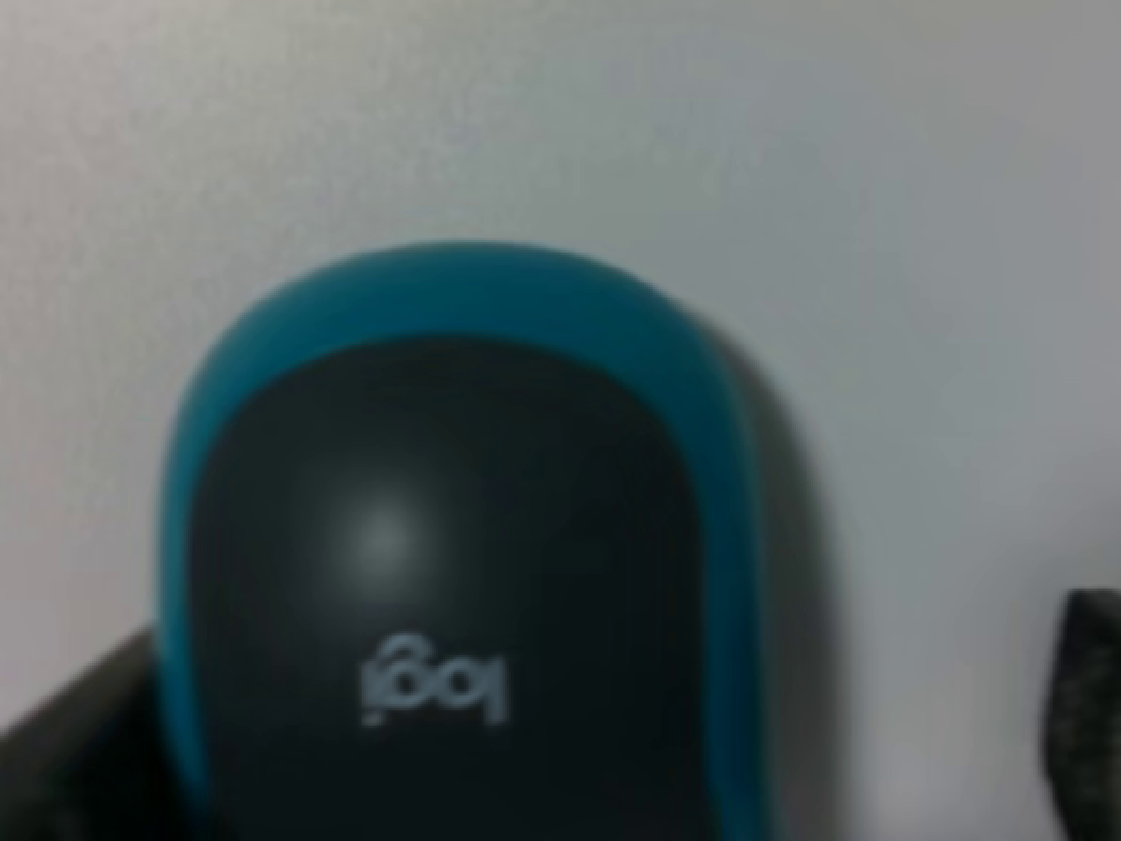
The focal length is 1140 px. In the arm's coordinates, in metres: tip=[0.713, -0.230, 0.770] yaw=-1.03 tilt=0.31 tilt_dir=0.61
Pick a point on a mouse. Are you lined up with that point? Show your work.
Mouse: at (460, 562)
Going straight down, the gripper lands at: (628, 675)
Error right in the image ≈ -0.014 m
Error up in the image ≈ 0.020 m
Image right, in the arm's axes = (cos(yaw), sin(yaw)) = (cos(-1.03), sin(-1.03)) = (0.515, -0.857)
Image up, in the arm's axes = (-sin(yaw), cos(yaw)) = (0.857, 0.515)
Move = error right × image right + error up × image up = -0.014 × (0.515, -0.857) + 0.020 × (0.857, 0.515) = (0.010, 0.022) m
Goal = tip + move = (0.713, -0.230) + (0.010, 0.022) = (0.723, -0.208) m
Length of the move = √(0.010² + 0.022²) = 0.024 m
Lined up (within 0.02 m)? 0.024 ≥ 0.02, so no
